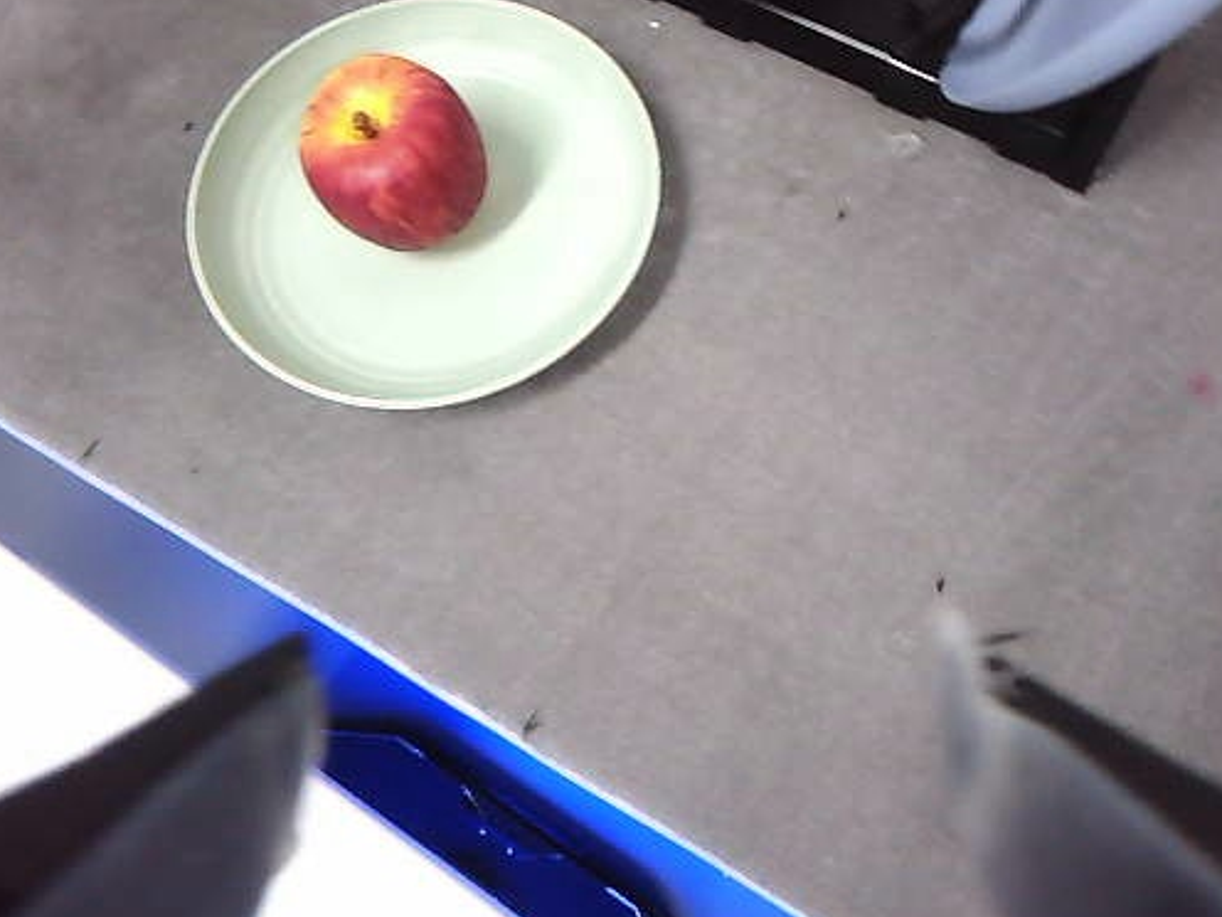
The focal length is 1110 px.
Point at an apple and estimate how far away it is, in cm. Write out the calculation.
Position in the image: (388, 139)
Edges: (307, 108), (481, 195)
Size in pixels = sqrt((481 - 307)**2 + (195 - 108)**2) = 195 px
Physical size ~ 7.4 cm
Distance from the camera = focal length * physical size / size in pixels = 1110 * 7.4 / 195 = 42.1 cm
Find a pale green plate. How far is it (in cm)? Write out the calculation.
Position in the image: (356, 319)
Edges: (210, 308), (637, 95)
Size in pixels = sqrt((637 - 210)**2 + (308 - 95)**2) = 477 px
Physical size ~ 20.3 cm
Distance from the camera = focal length * physical size / size in pixels = 1110 * 20.3 / 477 = 47.2 cm
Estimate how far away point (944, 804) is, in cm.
39.7
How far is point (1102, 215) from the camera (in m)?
0.471
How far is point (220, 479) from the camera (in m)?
0.455
